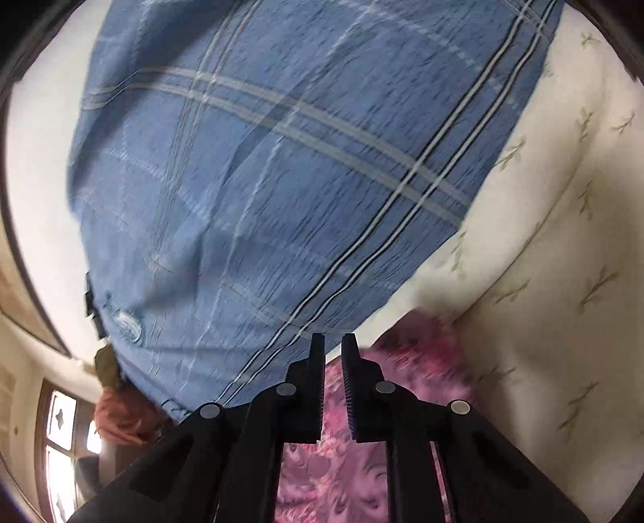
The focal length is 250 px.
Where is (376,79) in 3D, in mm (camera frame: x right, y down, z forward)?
(23, -87, 83)

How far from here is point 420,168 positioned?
0.350ft

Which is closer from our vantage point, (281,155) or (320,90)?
(320,90)

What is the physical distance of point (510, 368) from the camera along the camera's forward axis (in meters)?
0.09

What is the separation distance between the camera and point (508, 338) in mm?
96

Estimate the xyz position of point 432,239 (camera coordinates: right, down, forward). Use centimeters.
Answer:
(6.1, -2.0, 13.1)

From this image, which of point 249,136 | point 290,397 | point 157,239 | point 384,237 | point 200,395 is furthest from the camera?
point 200,395

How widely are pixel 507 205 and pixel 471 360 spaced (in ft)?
0.28

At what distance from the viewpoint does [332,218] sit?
0.13 m

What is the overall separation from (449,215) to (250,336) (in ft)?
0.65

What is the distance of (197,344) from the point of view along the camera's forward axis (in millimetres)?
266

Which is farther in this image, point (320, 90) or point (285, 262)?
point (285, 262)

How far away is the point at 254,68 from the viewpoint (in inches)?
3.48

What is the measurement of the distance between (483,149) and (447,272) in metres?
0.07

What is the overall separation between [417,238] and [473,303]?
50 millimetres

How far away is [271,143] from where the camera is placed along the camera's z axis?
0.11 metres

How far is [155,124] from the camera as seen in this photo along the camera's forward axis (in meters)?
0.12
